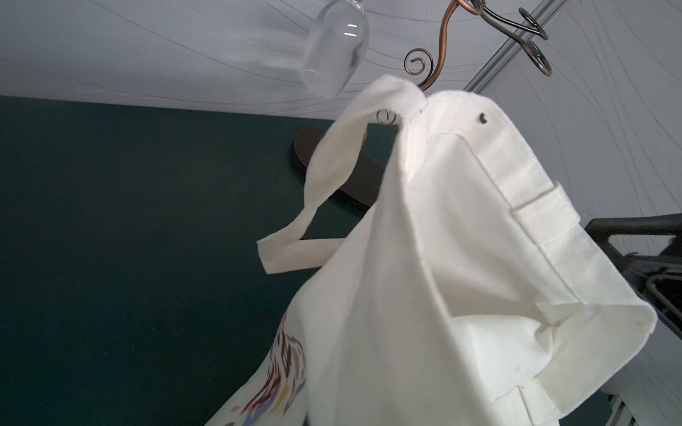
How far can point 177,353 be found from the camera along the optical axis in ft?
0.962

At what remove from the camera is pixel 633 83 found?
21.26 inches

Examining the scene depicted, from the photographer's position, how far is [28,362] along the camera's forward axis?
0.793 ft

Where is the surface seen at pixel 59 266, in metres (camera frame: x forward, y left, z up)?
(0.283, 0.284, -0.051)

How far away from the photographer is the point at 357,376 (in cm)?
7.9

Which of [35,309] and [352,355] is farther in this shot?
[35,309]

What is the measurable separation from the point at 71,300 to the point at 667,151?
903mm

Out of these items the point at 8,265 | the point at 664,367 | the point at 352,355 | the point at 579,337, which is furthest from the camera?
the point at 664,367

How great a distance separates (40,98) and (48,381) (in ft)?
1.058

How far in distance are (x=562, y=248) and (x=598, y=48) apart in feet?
2.147

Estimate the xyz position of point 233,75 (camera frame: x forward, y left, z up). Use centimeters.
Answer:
(45.5, 17.1, 20.4)

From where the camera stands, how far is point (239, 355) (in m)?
0.318

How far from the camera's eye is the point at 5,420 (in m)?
0.221

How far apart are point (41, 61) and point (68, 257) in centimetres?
22.4

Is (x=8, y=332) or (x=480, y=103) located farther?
(x=8, y=332)

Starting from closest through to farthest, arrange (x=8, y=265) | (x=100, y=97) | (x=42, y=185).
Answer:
1. (x=8, y=265)
2. (x=42, y=185)
3. (x=100, y=97)

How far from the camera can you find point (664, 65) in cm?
50.7

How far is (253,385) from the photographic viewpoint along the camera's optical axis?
0.634ft

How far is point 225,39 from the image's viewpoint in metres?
0.409

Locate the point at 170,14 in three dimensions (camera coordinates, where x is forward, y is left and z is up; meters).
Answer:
(0.358, 0.213, 0.232)

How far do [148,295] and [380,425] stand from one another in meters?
0.327

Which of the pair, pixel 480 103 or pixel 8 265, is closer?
pixel 480 103

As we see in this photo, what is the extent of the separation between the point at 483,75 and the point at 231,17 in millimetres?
628
